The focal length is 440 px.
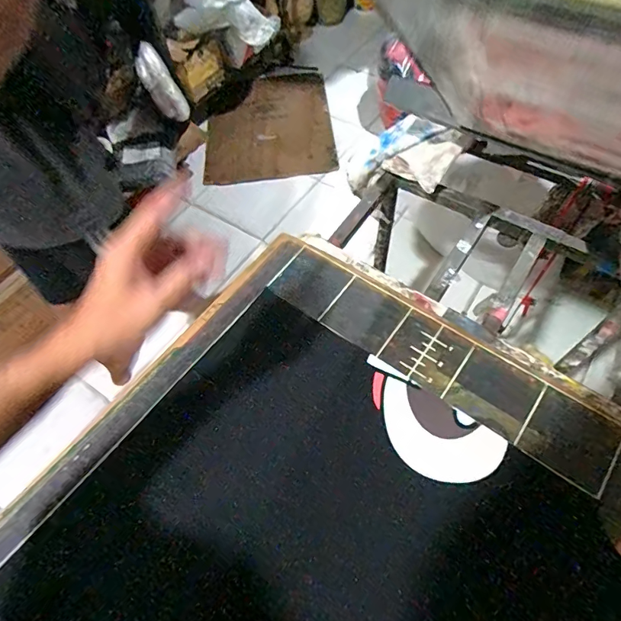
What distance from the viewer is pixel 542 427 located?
549 mm

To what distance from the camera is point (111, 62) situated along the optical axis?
1721 millimetres

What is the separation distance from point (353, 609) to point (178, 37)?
2096mm

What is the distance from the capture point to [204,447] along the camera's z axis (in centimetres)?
57.8

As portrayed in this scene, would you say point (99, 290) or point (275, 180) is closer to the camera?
point (99, 290)

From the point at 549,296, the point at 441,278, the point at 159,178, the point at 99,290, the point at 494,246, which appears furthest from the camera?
the point at 159,178

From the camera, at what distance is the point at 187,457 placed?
57.3 cm

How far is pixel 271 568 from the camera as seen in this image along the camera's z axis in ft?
1.752

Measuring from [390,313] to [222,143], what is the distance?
168.5cm

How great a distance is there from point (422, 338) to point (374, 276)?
133 millimetres

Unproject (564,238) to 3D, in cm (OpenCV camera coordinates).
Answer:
(43.9, -12.5, 75.7)

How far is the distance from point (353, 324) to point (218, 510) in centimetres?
30.4

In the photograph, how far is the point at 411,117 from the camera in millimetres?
830

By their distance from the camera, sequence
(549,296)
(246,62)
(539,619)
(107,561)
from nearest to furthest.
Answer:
(539,619) < (107,561) < (549,296) < (246,62)

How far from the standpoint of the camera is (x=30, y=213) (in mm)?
1315

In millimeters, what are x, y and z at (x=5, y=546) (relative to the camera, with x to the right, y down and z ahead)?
(-353, 274, 507)

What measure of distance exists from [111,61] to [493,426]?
6.289 ft

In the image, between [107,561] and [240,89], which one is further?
[240,89]

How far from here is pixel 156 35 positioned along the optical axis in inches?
69.50

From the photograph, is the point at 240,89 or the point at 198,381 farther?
the point at 240,89

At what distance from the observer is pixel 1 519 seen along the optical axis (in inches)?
20.45

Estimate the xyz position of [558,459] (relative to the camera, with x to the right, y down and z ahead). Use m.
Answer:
(0.299, 0.180, 0.529)

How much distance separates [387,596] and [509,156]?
0.691 meters
